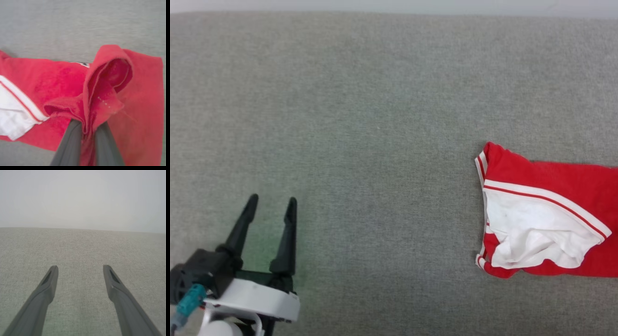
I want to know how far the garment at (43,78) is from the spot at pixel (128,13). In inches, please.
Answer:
Roughly 7.2 in in a straight line.
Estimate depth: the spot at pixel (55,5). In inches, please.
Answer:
Roughly 9.6 in from the viewpoint.
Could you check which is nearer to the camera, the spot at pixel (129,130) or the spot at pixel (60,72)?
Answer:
The closer one is the spot at pixel (129,130).
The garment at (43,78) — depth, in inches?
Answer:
Approximately 6.8 in.
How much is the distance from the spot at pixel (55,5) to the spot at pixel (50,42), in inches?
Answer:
Roughly 3.8 in.
